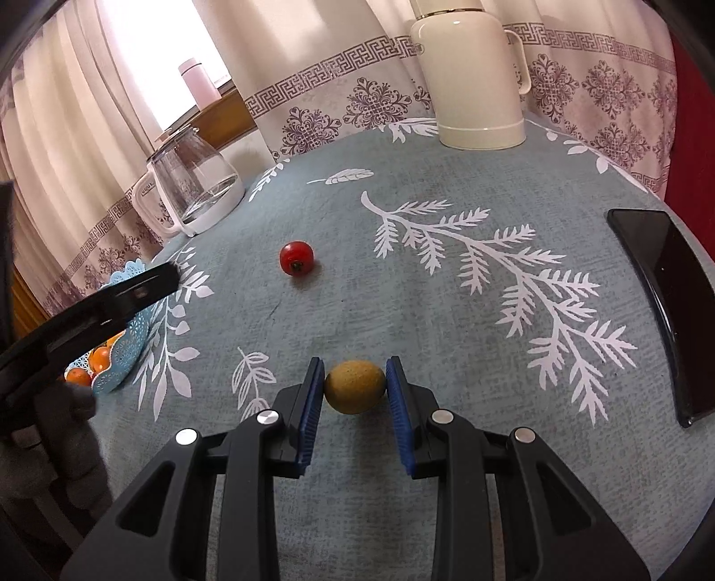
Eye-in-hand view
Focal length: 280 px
Prompt: When you look at this photo, can you tell me which of the two, pixel (252, 124) or pixel (398, 403), is positioned farther away from the camera that took it?
Response: pixel (252, 124)

Prompt: When you look at this photo, can you tell me which of the two, pixel (219, 292) or pixel (330, 294), is positioned farther away from the camera that took it?
Response: pixel (219, 292)

Prompt: When you look at this photo, can you tell me which of the two, pixel (519, 410) or pixel (514, 332), is positioned farther away from the camera that took it?
Response: pixel (514, 332)

